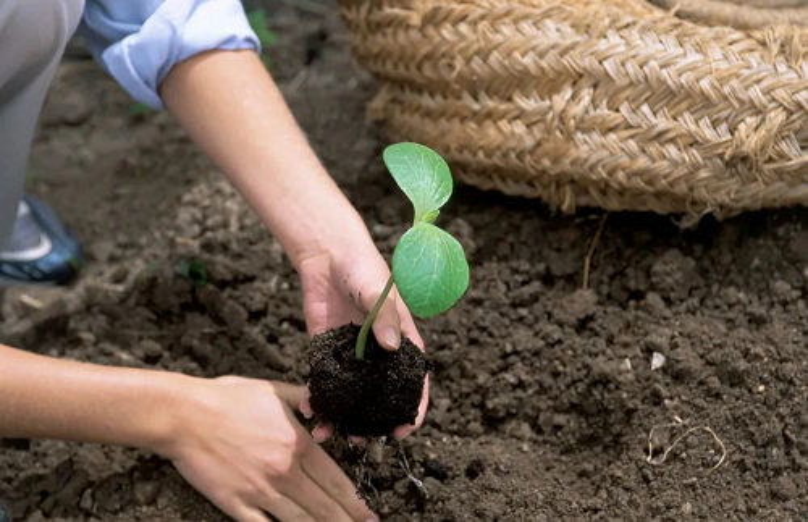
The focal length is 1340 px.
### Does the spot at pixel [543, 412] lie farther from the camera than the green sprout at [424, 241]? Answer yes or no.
yes

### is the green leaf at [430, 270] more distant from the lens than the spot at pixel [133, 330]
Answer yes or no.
no

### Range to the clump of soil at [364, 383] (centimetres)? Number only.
99.6

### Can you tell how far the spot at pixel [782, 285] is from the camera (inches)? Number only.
46.6

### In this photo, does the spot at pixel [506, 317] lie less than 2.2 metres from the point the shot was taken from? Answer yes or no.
yes

